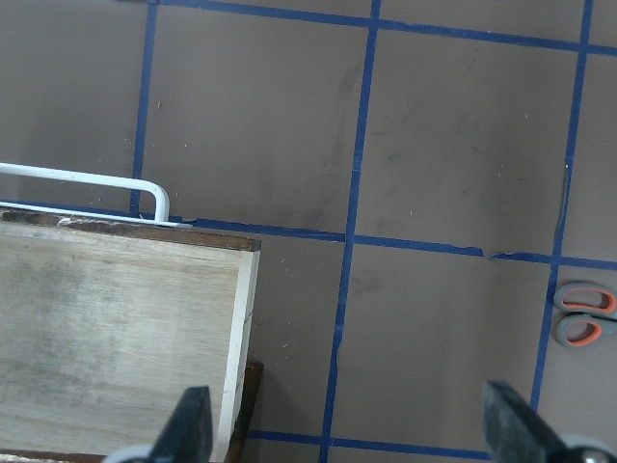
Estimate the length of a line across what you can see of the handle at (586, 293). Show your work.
Real size ≈ 3.3 cm
Opposite edges: (584, 311), (588, 283)
Size in the image = √((588 − 584)² + (311 − 283)²) = 28 px
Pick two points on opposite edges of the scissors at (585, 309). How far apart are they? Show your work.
Real size ≈ 7.4 cm
Opposite edges: (585, 282), (585, 345)
Size in the image = 345 − 282 = 63 px
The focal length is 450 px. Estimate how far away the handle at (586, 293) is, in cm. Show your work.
Depth = focal length × real size / size in the image = 450 × 3.3 / 28 = 53.0 cm
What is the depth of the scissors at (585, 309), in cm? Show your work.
Depth = focal length × real size / size in the image = 450 × 7.4 / 63 = 52.9 cm
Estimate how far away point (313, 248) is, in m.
0.508
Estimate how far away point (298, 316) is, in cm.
51.4
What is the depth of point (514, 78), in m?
0.497
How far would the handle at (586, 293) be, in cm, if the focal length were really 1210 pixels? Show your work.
Depth = focal length × real size / size in the image = 1210 × 3.3 / 28 = 142.6 cm
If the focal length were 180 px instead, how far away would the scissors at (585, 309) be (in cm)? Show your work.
Depth = focal length × real size / size in the image = 180 × 7.4 / 63 = 21.1 cm
